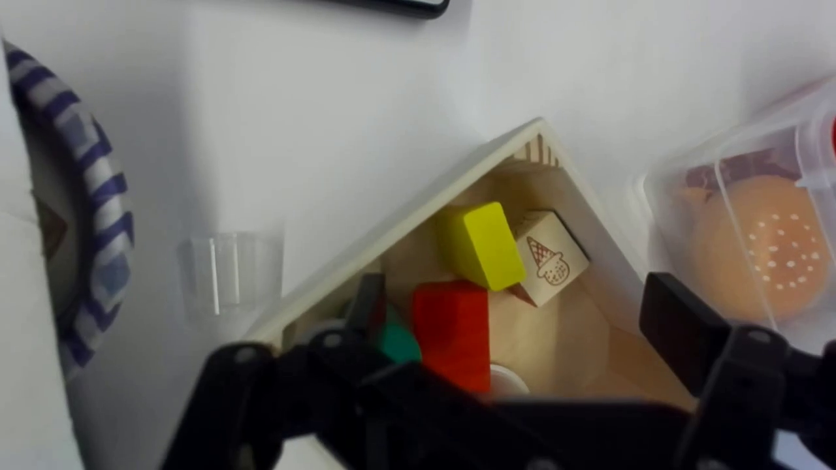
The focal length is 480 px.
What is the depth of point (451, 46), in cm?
22.9
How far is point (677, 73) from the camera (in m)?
0.250
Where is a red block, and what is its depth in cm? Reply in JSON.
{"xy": [448, 302], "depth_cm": 19.8}
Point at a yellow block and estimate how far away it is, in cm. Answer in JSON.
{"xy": [477, 245], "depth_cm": 17.2}
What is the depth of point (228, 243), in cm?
20.2
